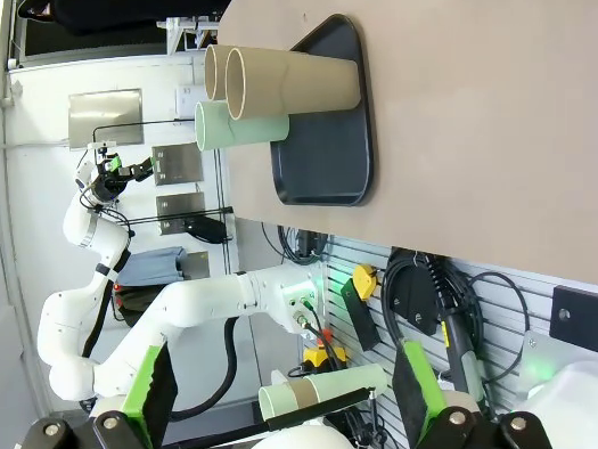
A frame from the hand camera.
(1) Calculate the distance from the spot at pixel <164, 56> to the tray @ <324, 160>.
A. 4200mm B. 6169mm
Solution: A
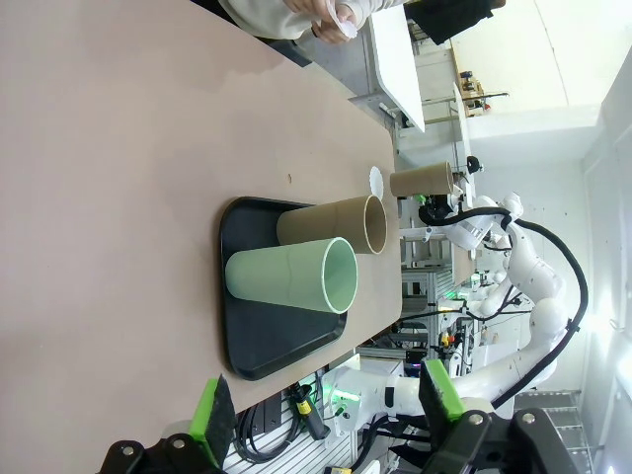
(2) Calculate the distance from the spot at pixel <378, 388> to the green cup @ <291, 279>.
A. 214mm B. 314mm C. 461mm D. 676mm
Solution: D
